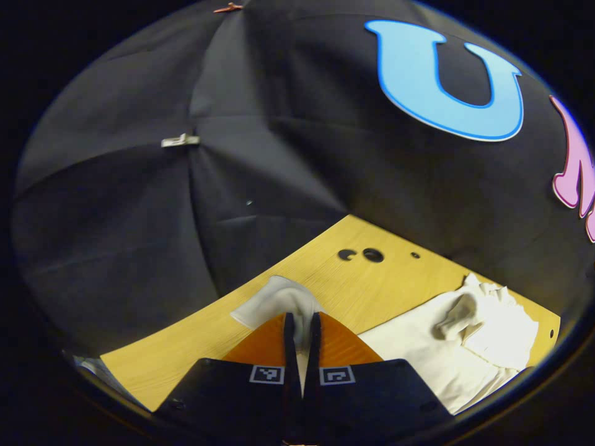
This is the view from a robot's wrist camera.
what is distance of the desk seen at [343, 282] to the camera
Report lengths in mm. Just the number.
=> 357
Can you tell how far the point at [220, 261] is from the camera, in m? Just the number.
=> 0.633
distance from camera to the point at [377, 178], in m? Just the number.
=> 0.438
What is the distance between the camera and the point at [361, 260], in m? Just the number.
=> 0.415
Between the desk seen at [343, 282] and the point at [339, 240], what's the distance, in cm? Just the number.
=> 14.5
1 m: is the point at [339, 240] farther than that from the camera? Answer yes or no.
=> no
